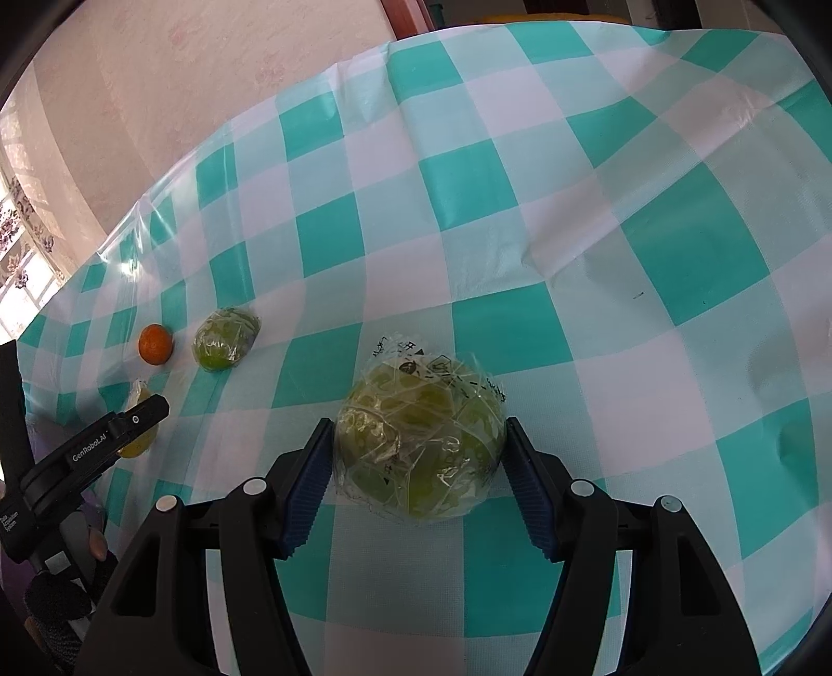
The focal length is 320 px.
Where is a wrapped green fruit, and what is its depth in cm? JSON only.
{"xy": [420, 441], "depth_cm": 8.7}
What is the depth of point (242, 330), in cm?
22.3
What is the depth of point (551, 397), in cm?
13.1
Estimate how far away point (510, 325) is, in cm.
16.3
